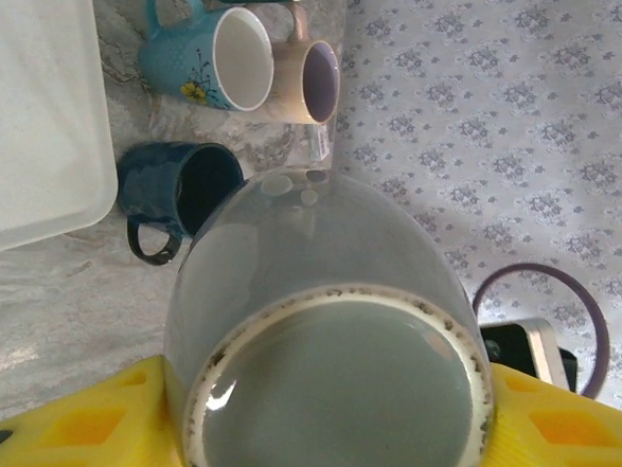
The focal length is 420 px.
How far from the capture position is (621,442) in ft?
0.201

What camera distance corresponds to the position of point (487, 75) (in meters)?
0.689

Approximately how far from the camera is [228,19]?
1.153 feet

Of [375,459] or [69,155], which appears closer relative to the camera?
[375,459]

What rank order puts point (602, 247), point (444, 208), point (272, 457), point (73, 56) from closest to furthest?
point (272, 457), point (73, 56), point (602, 247), point (444, 208)

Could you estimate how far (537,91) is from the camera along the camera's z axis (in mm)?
656

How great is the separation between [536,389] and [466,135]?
71.0 centimetres

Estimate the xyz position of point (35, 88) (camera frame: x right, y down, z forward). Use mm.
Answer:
(-204, -108, 310)

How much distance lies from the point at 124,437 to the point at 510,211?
73.5cm

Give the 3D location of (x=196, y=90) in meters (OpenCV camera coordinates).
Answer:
(-0.096, -0.120, 0.351)

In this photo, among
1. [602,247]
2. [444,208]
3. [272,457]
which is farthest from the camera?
[444,208]

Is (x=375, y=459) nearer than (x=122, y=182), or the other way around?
(x=375, y=459)

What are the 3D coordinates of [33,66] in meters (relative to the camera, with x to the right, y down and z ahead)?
(-0.203, -0.123, 0.306)

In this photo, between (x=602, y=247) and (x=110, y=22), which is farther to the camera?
(x=602, y=247)

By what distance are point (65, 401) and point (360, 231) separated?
60 mm

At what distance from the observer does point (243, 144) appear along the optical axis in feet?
1.744

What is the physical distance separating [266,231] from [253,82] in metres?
0.342

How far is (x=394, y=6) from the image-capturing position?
75.1cm

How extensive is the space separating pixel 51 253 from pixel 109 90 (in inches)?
5.81

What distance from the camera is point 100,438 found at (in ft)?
0.210

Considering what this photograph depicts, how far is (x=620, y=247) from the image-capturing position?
2.054 feet

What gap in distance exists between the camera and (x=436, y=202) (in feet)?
2.480
